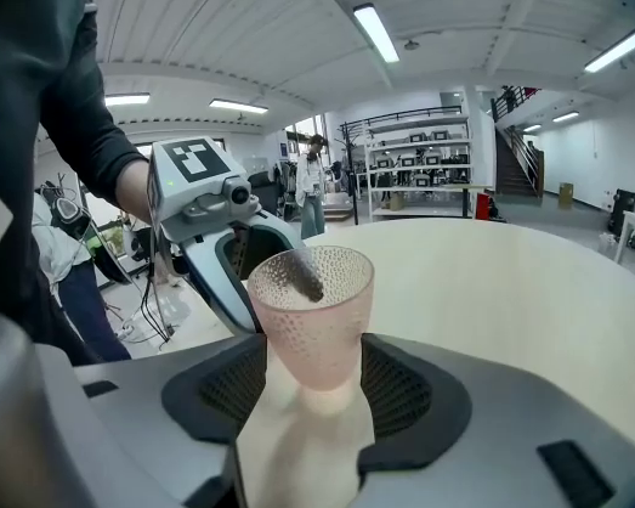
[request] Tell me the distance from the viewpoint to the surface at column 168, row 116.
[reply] about 2.882 meters
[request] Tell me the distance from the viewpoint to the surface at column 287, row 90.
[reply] about 3.250 meters
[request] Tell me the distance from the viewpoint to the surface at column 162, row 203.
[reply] about 0.114 meters
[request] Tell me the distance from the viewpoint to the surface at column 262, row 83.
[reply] about 2.775 meters
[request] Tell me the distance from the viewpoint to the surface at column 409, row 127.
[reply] about 3.141 meters
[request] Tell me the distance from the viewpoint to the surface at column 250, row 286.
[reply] about 0.120 meters
